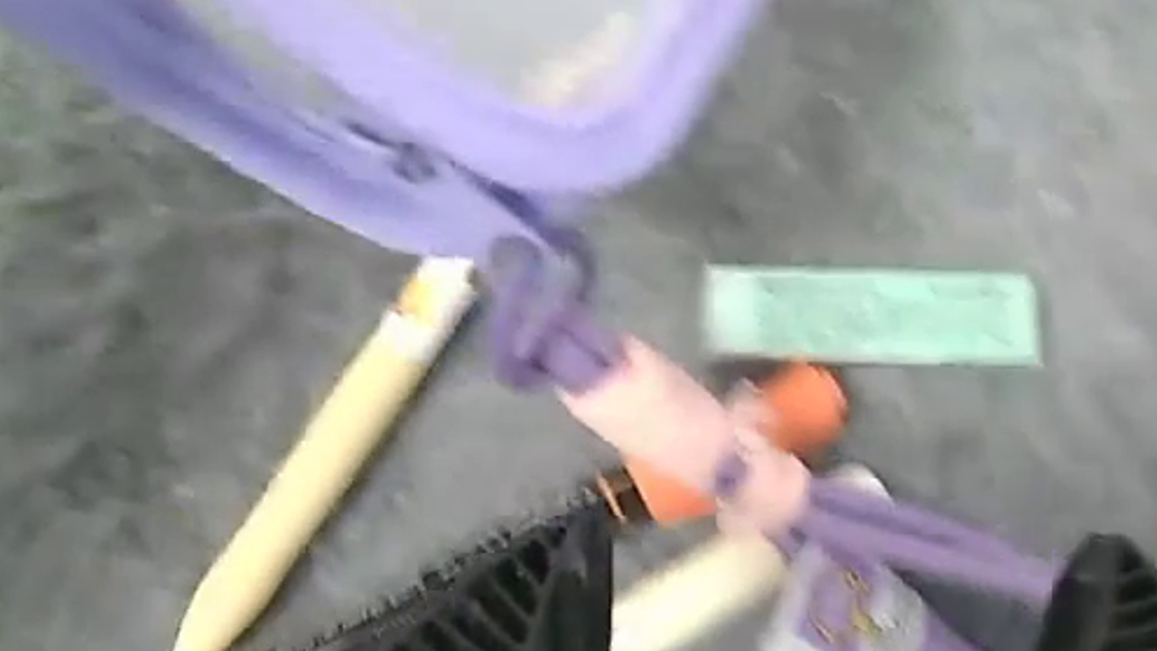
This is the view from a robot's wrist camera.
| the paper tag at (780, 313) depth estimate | 188 millimeters |
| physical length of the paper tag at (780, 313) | 60 millimeters |
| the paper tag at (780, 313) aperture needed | 17 millimeters |
